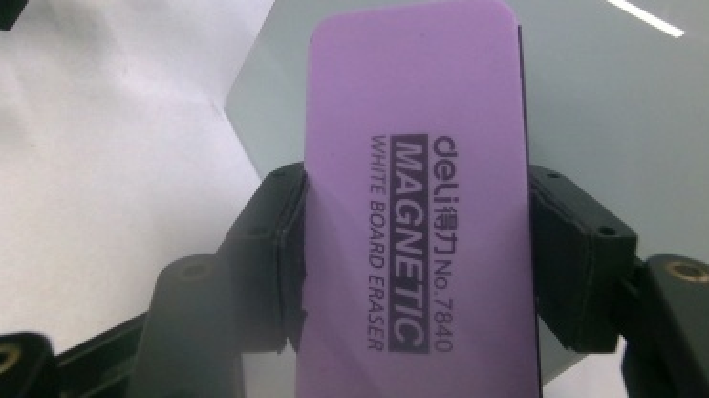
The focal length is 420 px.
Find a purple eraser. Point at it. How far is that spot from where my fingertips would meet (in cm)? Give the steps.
Where the fingertips would meet: at (406, 192), depth ≈ 11.2 cm
Purple eraser: at (421, 331), depth ≈ 7.5 cm
Forward = object depth - fingertip depth = 7.5 - 11.2 = -3.7 cm
Right of the fingertips ≈ 0.0 cm
Down from the fingertips ≈ 2.3 cm
Distance = sqrt(forward^2 + right^2 + down^2) = sqrt((-3.7)^2 + 0.0^2 + 2.3^2) = 4.4 cm
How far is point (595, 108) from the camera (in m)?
0.121
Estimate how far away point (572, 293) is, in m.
0.069
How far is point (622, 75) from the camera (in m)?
0.117
